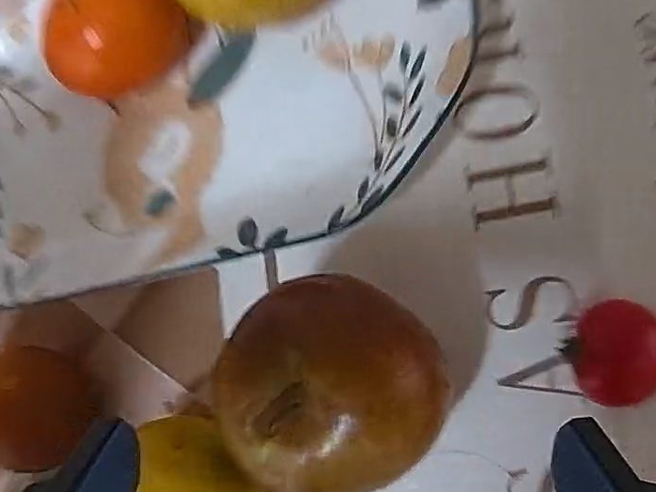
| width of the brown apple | 0.06 m |
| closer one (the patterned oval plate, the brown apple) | the brown apple |
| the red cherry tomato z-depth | 0.15 m |
